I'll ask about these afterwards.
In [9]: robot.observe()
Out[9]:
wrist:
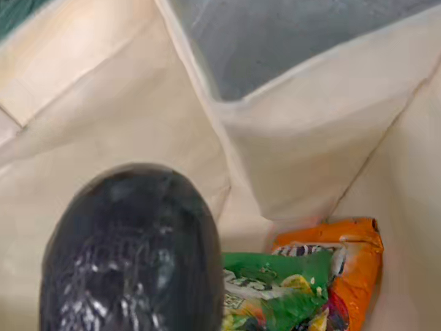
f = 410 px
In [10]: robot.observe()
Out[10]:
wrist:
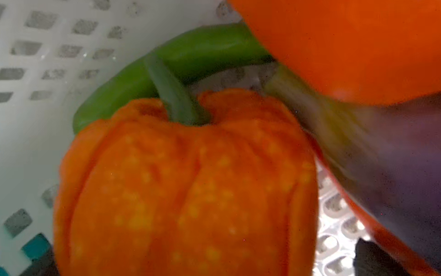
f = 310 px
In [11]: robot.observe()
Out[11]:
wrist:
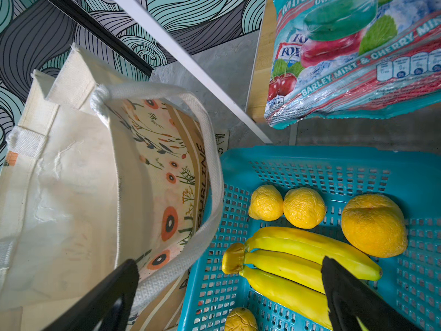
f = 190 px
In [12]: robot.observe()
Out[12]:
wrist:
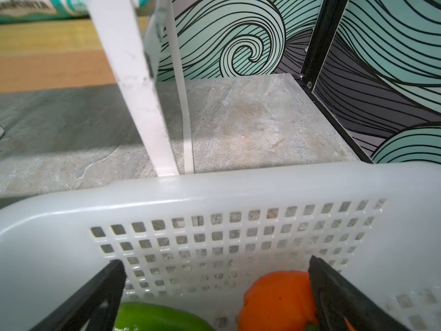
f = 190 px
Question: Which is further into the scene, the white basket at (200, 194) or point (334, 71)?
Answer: Point (334, 71)

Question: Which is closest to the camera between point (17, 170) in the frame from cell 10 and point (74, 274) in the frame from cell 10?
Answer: Point (74, 274) in the frame from cell 10

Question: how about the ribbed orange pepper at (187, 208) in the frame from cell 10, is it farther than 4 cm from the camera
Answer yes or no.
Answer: Yes

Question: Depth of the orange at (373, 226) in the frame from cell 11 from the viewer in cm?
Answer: ~19.1 cm

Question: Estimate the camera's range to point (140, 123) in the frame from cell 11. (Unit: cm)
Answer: ~19.5 cm

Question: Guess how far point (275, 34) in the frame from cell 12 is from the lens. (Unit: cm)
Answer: ~39.0 cm

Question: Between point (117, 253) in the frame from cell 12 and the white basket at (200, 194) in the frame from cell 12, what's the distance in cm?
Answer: ~6.0 cm

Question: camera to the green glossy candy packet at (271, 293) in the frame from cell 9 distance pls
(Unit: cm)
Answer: ~27.5 cm

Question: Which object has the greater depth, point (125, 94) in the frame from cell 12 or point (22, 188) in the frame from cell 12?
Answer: Point (22, 188) in the frame from cell 12

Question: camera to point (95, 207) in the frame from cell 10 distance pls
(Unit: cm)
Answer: ~6.3 cm

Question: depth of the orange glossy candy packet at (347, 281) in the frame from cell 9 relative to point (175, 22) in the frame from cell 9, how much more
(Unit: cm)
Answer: ~12.1 cm

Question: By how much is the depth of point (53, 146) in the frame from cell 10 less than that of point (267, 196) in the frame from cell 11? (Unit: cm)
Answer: 16.4 cm

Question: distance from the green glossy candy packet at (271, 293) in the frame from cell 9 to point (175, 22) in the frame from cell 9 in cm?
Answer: ~18.2 cm

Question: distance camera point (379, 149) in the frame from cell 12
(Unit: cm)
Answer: ~31.0 cm

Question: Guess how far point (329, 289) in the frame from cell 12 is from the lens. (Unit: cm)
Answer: ~7.9 cm

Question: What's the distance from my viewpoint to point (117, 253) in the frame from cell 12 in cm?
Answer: ~10.5 cm

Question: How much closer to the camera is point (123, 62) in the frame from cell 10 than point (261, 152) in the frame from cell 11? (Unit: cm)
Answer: 13.9 cm

